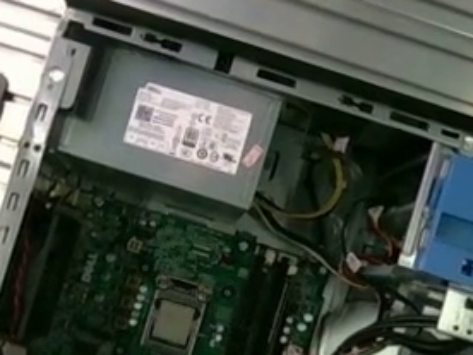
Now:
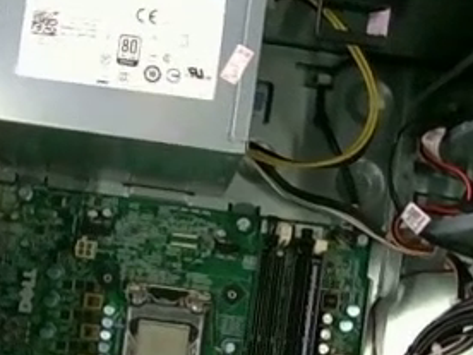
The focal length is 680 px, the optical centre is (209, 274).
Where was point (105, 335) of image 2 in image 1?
[137, 306]
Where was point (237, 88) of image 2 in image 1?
[249, 170]
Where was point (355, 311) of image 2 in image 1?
[310, 318]
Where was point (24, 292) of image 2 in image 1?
[87, 268]
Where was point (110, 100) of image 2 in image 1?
[174, 164]
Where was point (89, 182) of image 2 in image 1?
[143, 200]
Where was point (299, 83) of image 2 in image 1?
[297, 155]
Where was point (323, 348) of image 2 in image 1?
[283, 339]
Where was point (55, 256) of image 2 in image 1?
[113, 247]
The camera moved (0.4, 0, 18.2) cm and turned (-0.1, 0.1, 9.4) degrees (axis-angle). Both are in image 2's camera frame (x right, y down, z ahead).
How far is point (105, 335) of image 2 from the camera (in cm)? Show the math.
Same point in image 1: (137, 306)
Lens distortion: small
Without the rotation = (137, 306) rotated by (0.1, -0.1, -9.4) degrees = (142, 316)
Parallax in x = 142 - 105 = 37 px
Pixels from centre = 142 - 209 = -67 px
Depth = (focal length * move right - pixels from centre * move ahead) / parallax = (680 * 0.4 - (-67) * 18.2) / 37 = (272 - (-1219.4)) / 37 = 1491.4 / 37 = 40.3 cm
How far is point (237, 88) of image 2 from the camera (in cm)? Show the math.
Same point in image 1: (249, 170)
Lens distortion: small
Without the rotation = (249, 170) rotated by (0.1, -0.1, -9.4) degrees = (230, 164)
Parallax in y = 164 - 88 = 76 px
Pixels from centre = 164 - 274 = -110 px
Depth = (focal length * move down - pixels from centre * move ahead) / parallax = (680 * 0 - (-110) * 18.2) / 76 = (0 - (-2002)) / 76 = 2002 / 76 = 26.3 cm
